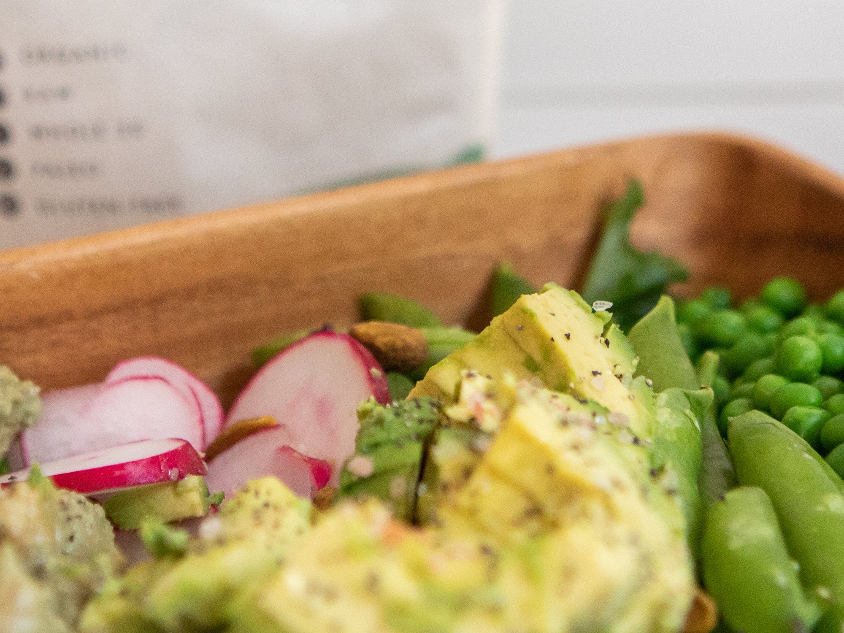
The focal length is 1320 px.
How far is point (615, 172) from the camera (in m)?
0.28
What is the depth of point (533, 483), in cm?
15.5
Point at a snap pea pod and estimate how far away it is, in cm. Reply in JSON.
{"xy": [680, 452], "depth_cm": 19.0}
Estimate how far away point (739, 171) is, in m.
0.29
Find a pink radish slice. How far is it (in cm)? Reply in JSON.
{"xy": [119, 467], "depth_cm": 19.3}
